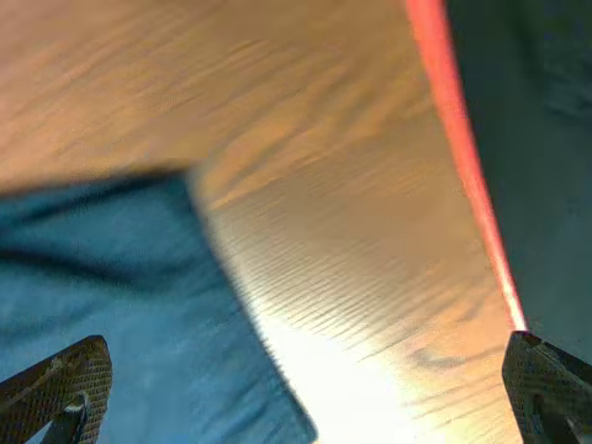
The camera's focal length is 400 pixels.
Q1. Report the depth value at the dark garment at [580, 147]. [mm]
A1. 312 mm

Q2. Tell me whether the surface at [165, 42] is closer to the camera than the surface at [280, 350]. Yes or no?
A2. yes

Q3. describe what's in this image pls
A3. A blurry view of a wood-grain surface with a dark blue cloth at the lower left, a dark area with a red edge on the right, and a gripper finger in each bottom corner.

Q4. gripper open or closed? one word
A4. Open

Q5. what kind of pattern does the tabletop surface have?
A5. It has a brown wood-grain pattern.

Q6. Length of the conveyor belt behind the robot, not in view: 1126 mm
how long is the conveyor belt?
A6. The conveyor belt is 1126 mm long.

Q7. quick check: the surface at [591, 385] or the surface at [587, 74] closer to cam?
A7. the surface at [591, 385]

